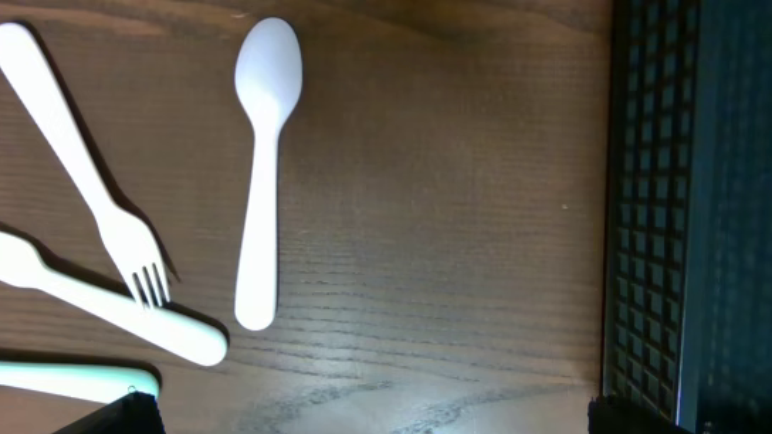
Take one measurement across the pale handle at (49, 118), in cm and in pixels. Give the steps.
Physical size ≈ 1.8 cm
Edges: (38, 125), (69, 108)
Size in pixels = sqrt((69 - 38)^2 + (125 - 108)^2) = 35 px
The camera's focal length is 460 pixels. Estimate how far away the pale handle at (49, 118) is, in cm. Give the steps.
Depth = focal length * physical size / size in pixels = 460 * 1.8 / 35 = 23.7 cm
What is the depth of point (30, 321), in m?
0.254
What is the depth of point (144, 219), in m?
0.246
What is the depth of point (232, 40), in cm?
23.3
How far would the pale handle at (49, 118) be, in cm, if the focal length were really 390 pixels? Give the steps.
Depth = focal length * physical size / size in pixels = 390 * 1.8 / 35 = 20.1 cm
